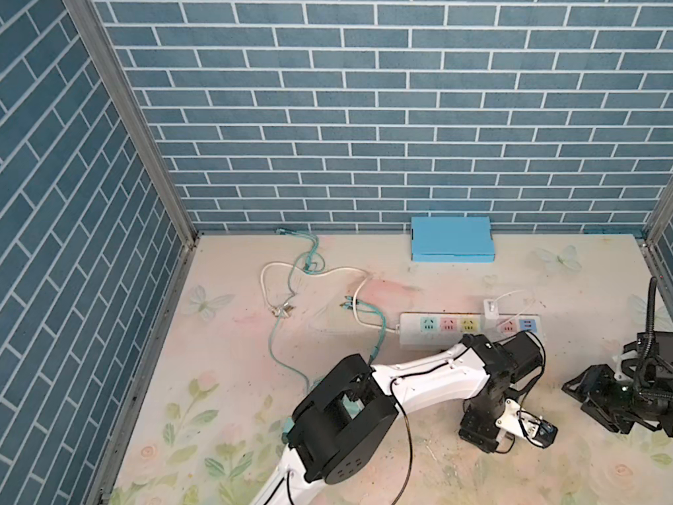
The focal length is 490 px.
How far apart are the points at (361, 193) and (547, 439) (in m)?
0.694
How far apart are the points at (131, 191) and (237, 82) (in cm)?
33.1
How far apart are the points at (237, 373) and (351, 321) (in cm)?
25.8
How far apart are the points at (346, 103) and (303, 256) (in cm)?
38.3
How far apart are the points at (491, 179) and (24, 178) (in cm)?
89.2
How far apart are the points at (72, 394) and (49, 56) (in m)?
0.562
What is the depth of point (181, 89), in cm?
97.6
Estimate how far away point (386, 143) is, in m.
1.073
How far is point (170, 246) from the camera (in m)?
1.210
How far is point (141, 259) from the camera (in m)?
1.070
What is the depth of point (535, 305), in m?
1.103
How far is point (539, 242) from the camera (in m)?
1.256
